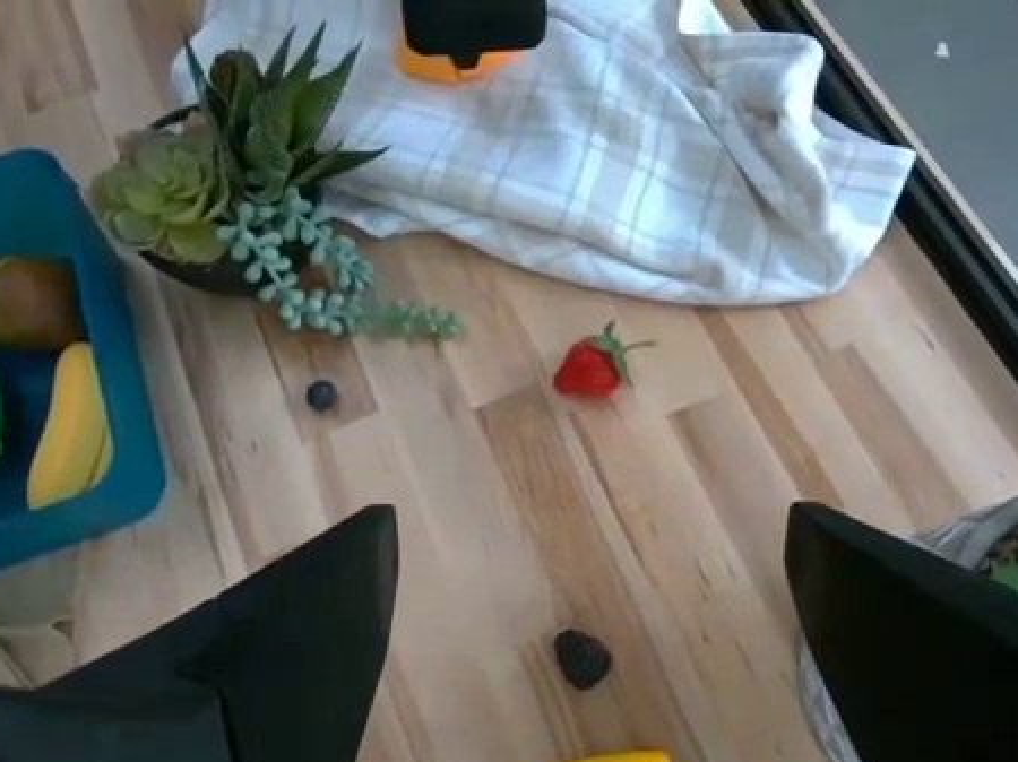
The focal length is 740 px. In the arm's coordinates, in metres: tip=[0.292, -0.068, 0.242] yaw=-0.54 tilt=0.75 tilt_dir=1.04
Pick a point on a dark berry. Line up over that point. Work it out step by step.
Dark berry: pixel (580, 654)
Going straight down, the gripper lands at: (561, 656)
Error right in the image ≈ 0.008 m
Error up in the image ≈ 0.000 m
Image right, in the arm's axes = (cos(yaw), sin(yaw)) = (cos(-0.54), sin(-0.54)) = (0.858, -0.514)
Image up, in the arm's axes = (-sin(yaw), cos(yaw)) = (0.514, 0.858)
Move = error right × image right + error up × image up = 0.008 × (0.858, -0.514) + 0.000 × (0.514, 0.858) = (0.007, -0.004) m
Goal = tip + move = (0.292, -0.068) + (0.007, -0.004) = (0.299, -0.072) m
Length of the move = √(0.007² + (-0.004)²) = 0.008 m
Lined up before the move (within 0.02 m)? 0.008 < 0.02, so yes
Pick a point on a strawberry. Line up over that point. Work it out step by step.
Strawberry: pixel (591, 374)
Going straight down, the gripper lands at: (561, 656)
Error right in the image ≈ 0.015 m
Error up in the image ≈ 0.134 m
Image right, in the arm's axes = (cos(yaw), sin(yaw)) = (cos(-0.54), sin(-0.54)) = (0.858, -0.514)
Image up, in the arm's axes = (-sin(yaw), cos(yaw)) = (0.514, 0.858)
Move = error right × image right + error up × image up = 0.015 × (0.858, -0.514) + 0.134 × (0.514, 0.858) = (0.082, 0.107) m
Goal = tip + move = (0.292, -0.068) + (0.082, 0.107) = (0.374, 0.039) m
Length of the move = √(0.082² + 0.107²) = 0.135 m
Lined up before the move (within 0.02 m)? 0.135 ≥ 0.02, so no
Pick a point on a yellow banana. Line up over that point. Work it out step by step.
Yellow banana: pixel (73, 451)
Going straight down, the gripper lands at: (561, 656)
Error right in the image ≈ -0.229 m
Error up in the image ≈ 0.087 m
Image right, in the arm's axes = (cos(yaw), sin(yaw)) = (cos(-0.54), sin(-0.54)) = (0.858, -0.514)
Image up, in the arm's axes = (-sin(yaw), cos(yaw)) = (0.514, 0.858)
Move = error right × image right + error up × image up = -0.229 × (0.858, -0.514) + 0.087 × (0.514, 0.858) = (-0.152, 0.192) m
Goal = tip + move = (0.292, -0.068) + (-0.152, 0.192) = (0.140, 0.124) m
Length of the move = √((-0.152)² + 0.192²) = 0.245 m
Lined up before the move (within 0.02 m)? 0.245 ≥ 0.02, so no
